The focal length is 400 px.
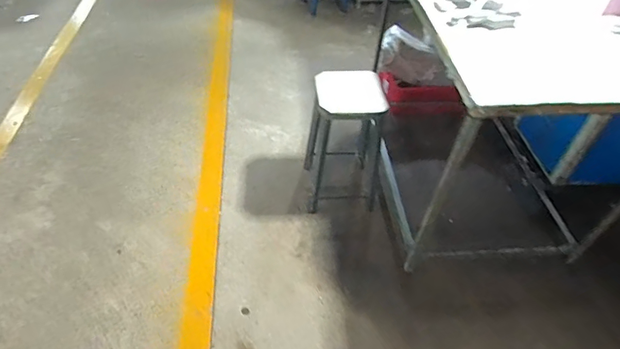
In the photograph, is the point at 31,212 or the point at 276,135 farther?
the point at 276,135

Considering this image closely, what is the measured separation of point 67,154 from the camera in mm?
2086

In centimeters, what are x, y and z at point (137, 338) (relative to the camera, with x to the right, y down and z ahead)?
(-61.2, 58.1, 143.1)

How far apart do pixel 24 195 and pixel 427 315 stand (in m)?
1.82

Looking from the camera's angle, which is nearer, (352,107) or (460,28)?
(460,28)

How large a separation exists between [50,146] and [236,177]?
1019mm

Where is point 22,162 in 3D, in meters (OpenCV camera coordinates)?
(-1.424, -0.060, 2.000)

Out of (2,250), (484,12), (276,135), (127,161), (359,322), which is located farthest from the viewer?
(276,135)

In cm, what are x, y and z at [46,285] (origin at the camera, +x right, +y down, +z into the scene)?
(-100.1, 42.1, 153.1)

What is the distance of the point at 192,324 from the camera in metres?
1.46

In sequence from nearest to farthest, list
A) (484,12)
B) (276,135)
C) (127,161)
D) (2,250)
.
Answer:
(484,12)
(2,250)
(127,161)
(276,135)

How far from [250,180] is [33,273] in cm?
93.9

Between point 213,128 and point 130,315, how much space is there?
109.2 cm

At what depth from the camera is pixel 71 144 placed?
84.48 inches

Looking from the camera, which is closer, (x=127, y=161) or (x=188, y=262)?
(x=188, y=262)

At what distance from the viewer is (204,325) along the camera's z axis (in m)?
1.46

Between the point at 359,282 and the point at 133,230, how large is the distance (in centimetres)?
97.7

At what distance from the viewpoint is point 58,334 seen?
1411 millimetres

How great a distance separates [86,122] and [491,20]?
2.10 meters

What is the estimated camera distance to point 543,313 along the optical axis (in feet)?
4.77

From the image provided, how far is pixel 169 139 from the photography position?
2.15m

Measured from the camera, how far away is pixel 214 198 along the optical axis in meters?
1.91

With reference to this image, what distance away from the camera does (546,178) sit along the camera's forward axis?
189.1cm
